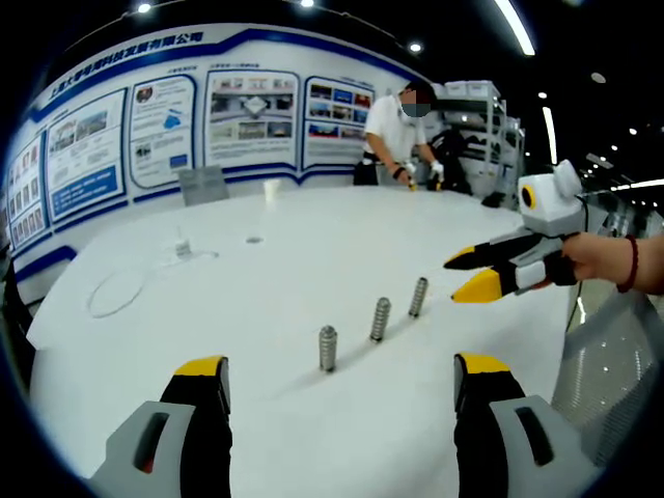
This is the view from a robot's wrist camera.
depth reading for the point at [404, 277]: 1.2 feet.
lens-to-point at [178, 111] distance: 4.1 feet.
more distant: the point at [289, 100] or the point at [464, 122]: The point at [464, 122].
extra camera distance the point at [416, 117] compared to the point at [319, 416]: 4.0 feet.
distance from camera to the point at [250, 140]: 5.9 feet.
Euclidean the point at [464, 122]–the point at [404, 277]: 12.9 feet.
